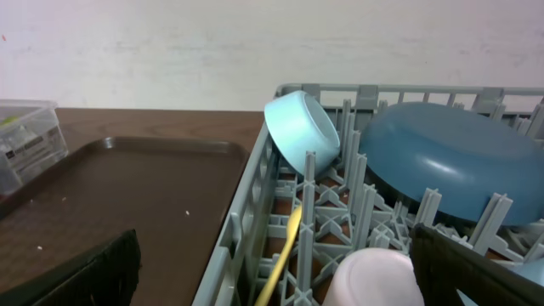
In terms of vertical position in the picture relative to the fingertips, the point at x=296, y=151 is further up.
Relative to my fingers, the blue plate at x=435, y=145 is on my right.
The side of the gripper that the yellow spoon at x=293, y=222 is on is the right.
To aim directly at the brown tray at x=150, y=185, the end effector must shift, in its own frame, down.
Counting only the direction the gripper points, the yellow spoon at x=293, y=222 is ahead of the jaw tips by 16 centimetres.
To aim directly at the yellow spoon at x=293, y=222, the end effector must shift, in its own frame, down.
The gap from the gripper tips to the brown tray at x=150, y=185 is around 35 centimetres.
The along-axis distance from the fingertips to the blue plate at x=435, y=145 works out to 18 centimetres.
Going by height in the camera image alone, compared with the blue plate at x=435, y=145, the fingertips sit lower.
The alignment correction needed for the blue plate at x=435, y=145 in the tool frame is 16 centimetres right and 4 centimetres down.
